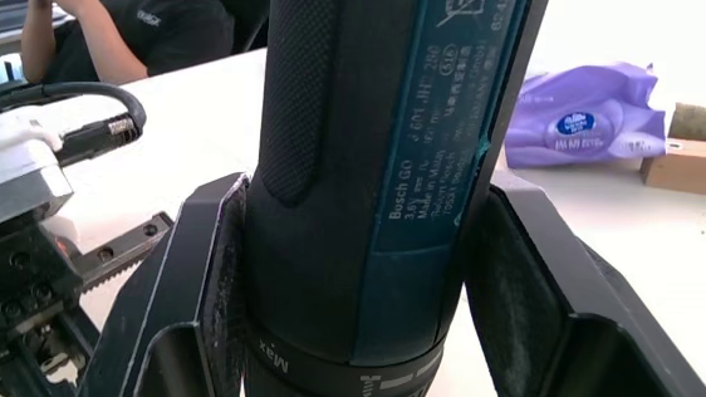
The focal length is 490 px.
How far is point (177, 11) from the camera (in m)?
1.131
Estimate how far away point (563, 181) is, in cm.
31.8
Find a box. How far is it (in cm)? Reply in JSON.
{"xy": [678, 170], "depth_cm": 29.3}
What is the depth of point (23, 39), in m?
1.224
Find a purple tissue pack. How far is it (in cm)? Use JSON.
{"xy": [587, 113], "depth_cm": 30.7}
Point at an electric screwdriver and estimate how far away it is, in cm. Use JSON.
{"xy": [408, 6], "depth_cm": 5.5}
